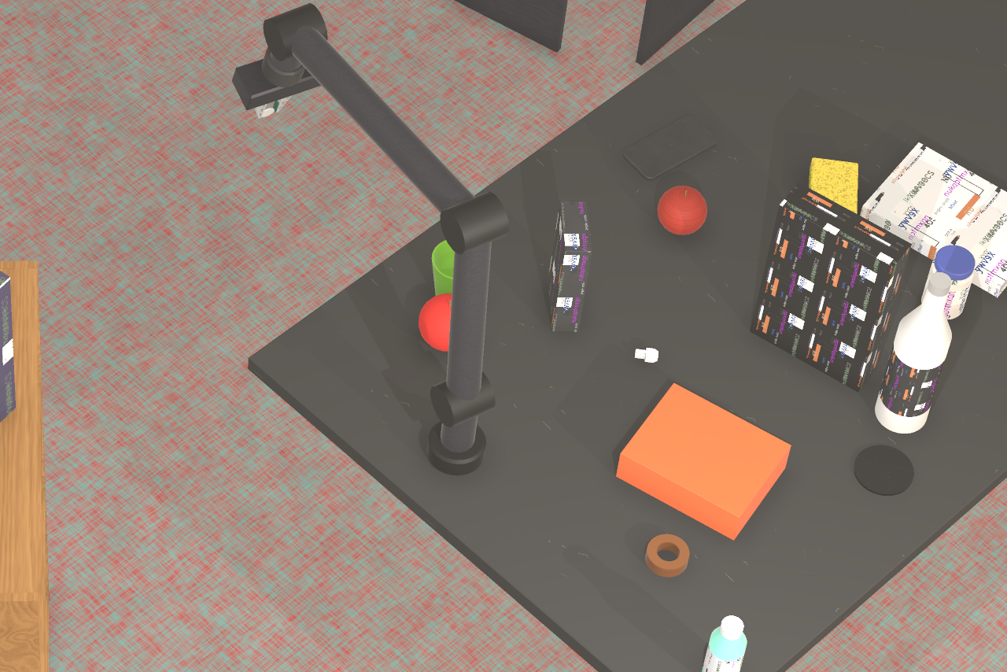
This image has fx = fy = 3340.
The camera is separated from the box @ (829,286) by 4.7 m.
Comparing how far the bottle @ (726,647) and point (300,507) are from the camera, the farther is point (300,507).
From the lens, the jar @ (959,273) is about 4.8 m away.
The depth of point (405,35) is 6.4 m.
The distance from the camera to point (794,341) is 4.8 m.
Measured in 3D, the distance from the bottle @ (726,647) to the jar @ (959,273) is 0.8 m.
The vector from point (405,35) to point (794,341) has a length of 1.8 m.
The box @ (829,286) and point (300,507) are 1.3 m apart.
